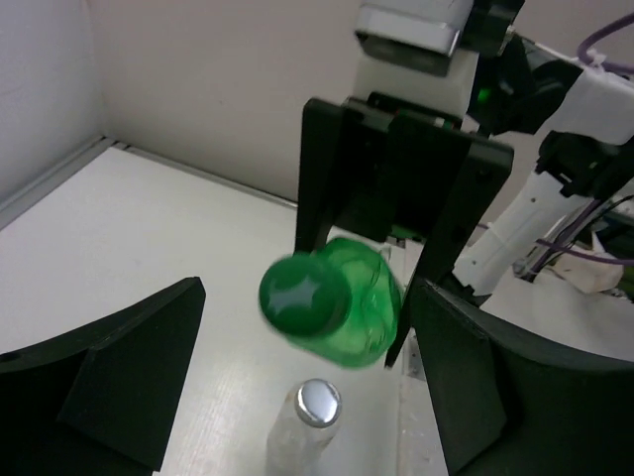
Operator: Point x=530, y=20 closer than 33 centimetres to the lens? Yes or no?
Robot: no
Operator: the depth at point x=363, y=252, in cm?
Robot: About 20.9 centimetres.
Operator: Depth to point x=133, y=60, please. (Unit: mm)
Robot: 811 millimetres, roughly.
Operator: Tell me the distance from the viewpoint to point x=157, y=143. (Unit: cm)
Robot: Depth: 93.2 centimetres.
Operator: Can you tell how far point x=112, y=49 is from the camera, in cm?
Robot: Its depth is about 80.1 centimetres.
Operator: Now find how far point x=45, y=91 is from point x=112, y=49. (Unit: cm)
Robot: My estimate is 16.8 centimetres.
